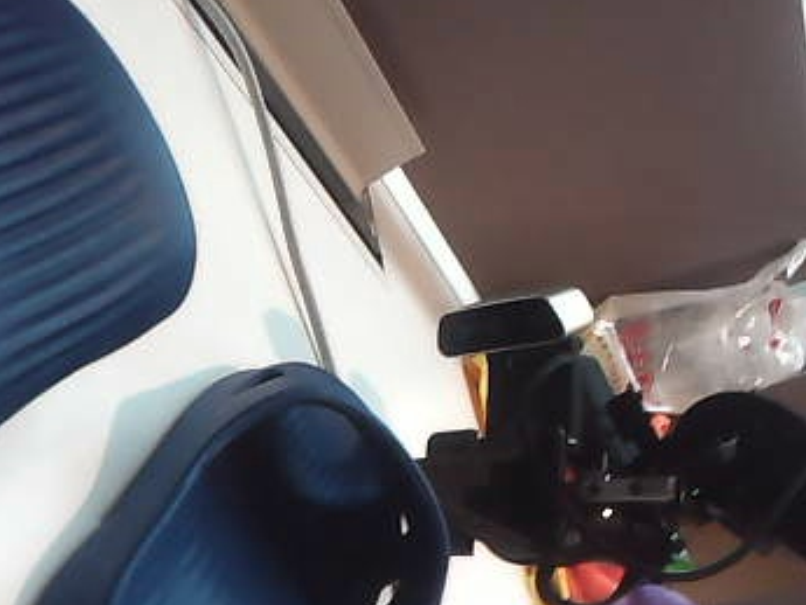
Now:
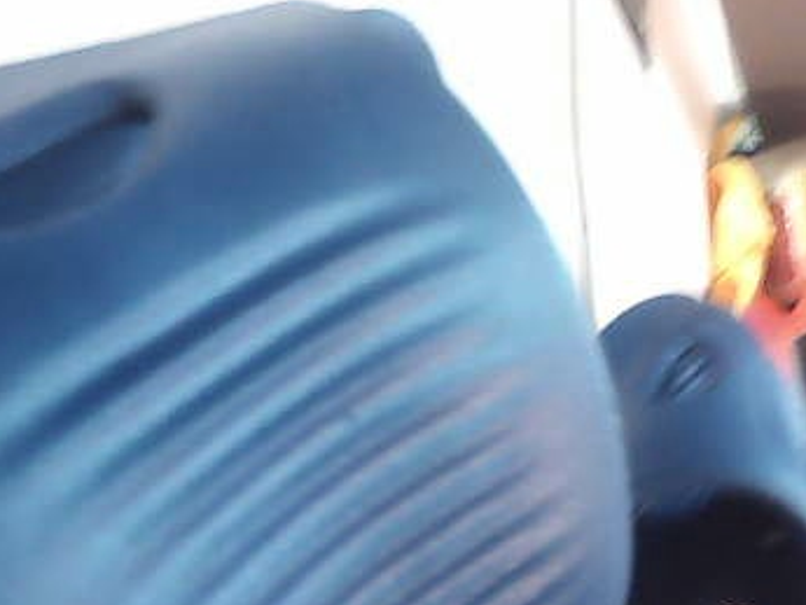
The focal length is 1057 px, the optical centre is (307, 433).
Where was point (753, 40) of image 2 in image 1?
[480, 262]
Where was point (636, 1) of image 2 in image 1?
[363, 215]
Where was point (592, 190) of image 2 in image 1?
[332, 313]
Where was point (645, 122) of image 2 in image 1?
[387, 297]
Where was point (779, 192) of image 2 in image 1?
hidden
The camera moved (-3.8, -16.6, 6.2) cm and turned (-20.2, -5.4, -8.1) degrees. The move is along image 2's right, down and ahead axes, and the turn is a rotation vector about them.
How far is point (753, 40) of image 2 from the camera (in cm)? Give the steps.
Same point in image 1: (480, 262)
Lens distortion: small
Corrected for the turn = (480, 262) rotated by (20.2, 5.4, 8.1) degrees = (670, -131)
Disparity in y = -131 - 40 = -171 px
Pixels from centre = -131 - 433 = -564 px
Depth = (focal length * move down - pixels from centre * move ahead) / disparity = (1057 * (-16.6) - (-564) * 6.2) / (-171) = (-17546.2 - (-3496.8)) / (-171) = -14049.4 / (-171) = 82.2 cm
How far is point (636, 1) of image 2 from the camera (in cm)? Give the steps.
Same point in image 1: (363, 215)
Lens distortion: small
Corrected for the turn = (363, 215) rotated by (20.2, 5.4, 8.1) degrees = (546, -208)
Disparity in y = -208 - 1 = -209 px
Pixels from centre = -208 - 433 = -641 px
Depth = (focal length * move down - pixels from centre * move ahead) / disparity = (1057 * (-16.6) - (-641) * 6.2) / (-209) = (-17546.2 - (-3974.2)) / (-209) = -13572 / (-209) = 64.9 cm
